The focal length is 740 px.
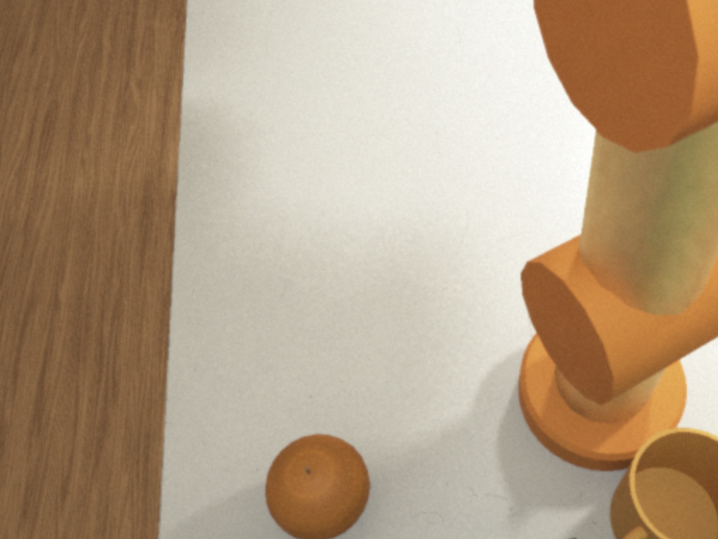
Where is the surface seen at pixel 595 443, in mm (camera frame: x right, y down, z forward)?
(179, 132, 541)

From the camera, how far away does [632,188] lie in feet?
1.102

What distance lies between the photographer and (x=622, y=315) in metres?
0.404

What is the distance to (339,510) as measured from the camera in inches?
20.51

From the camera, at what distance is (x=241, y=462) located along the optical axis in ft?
2.003

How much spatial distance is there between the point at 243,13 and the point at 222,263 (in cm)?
35.8

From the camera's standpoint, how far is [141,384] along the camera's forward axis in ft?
4.768

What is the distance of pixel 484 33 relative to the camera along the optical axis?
0.846 m

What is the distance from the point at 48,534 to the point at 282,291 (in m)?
0.888

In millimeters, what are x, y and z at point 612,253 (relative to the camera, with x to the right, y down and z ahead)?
(135, -9, 381)

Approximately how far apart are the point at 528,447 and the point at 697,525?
0.454ft

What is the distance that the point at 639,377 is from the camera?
423 millimetres

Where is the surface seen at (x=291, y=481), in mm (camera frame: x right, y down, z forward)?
(-46, 149, 525)

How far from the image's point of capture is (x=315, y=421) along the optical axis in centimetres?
62.0

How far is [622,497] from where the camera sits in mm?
497
